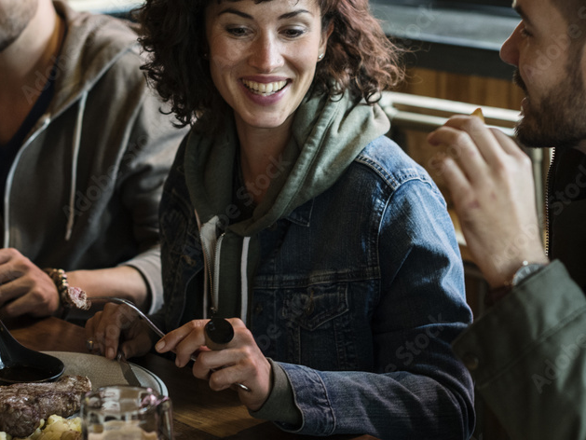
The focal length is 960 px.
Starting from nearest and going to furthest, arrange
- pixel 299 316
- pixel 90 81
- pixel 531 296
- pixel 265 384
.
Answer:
pixel 531 296, pixel 265 384, pixel 299 316, pixel 90 81

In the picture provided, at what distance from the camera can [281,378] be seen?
4.01 ft

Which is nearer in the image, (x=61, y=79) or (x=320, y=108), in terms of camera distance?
(x=320, y=108)

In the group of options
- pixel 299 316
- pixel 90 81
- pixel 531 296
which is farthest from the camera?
pixel 90 81

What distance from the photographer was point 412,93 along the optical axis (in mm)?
3009

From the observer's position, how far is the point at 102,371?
1.38 meters

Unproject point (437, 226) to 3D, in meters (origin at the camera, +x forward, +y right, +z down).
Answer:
(1.45, 0.22, 0.01)

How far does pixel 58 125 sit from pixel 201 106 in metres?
0.61

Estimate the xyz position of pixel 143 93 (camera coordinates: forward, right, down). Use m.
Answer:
(2.20, -0.34, -0.29)

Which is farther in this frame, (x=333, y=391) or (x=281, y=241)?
(x=281, y=241)

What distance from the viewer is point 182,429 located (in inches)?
47.7

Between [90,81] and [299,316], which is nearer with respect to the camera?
[299,316]

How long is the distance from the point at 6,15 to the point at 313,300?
123 centimetres

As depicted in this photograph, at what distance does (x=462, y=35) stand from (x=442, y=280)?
1.51 metres

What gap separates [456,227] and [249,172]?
104 centimetres

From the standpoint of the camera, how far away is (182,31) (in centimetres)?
167

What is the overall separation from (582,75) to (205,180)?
746mm

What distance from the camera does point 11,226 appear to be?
7.34ft

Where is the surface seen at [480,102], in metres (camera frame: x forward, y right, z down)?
(2.81, 0.55, -0.35)

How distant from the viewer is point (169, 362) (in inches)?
55.9

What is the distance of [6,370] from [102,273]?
1.97 feet

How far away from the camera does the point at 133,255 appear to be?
226 cm

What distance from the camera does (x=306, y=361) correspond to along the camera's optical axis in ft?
4.96
